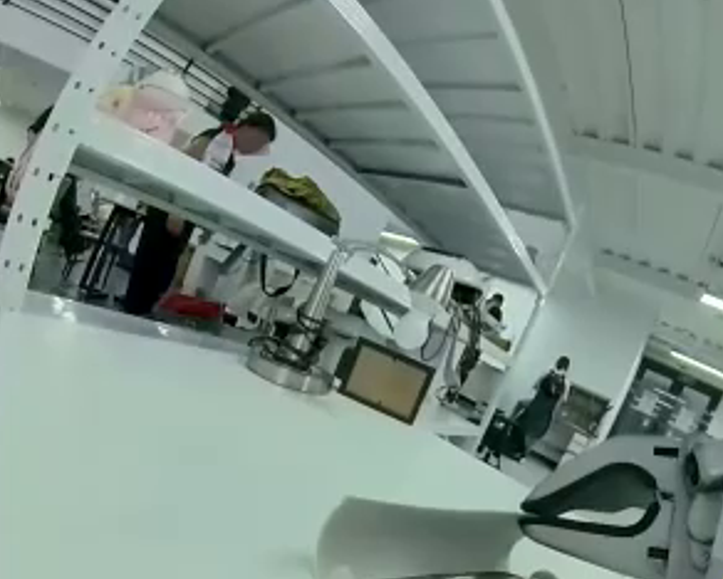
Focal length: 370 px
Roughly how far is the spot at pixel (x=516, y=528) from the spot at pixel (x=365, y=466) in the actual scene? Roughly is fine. About 195 mm apart.
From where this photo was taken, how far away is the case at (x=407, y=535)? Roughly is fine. About 180 mm.
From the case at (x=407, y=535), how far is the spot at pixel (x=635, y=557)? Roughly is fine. I'd say 137 mm.
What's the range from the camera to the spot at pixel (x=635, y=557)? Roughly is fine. It's 132 mm away.
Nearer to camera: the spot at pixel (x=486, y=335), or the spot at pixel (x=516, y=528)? That's the spot at pixel (x=516, y=528).
